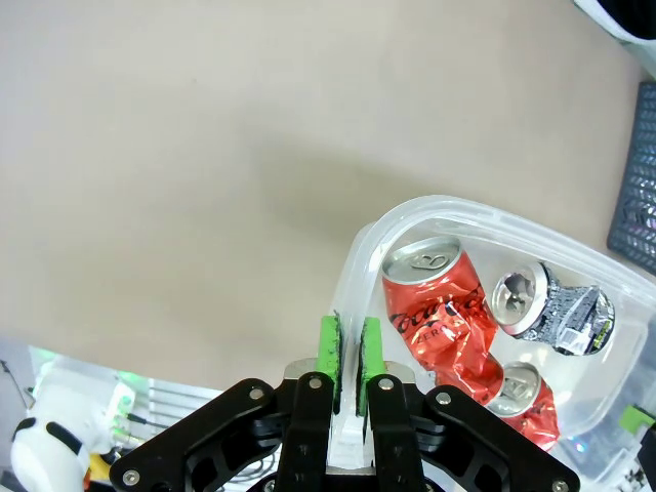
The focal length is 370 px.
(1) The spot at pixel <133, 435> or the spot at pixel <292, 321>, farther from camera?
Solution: I think the spot at pixel <133, 435>.
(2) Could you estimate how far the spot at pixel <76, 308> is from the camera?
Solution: It's about 0.356 metres away.
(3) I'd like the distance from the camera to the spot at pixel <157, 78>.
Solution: The camera is 0.301 metres from the spot at pixel <157, 78>.
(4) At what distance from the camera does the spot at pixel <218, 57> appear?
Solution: The depth is 0.305 metres.
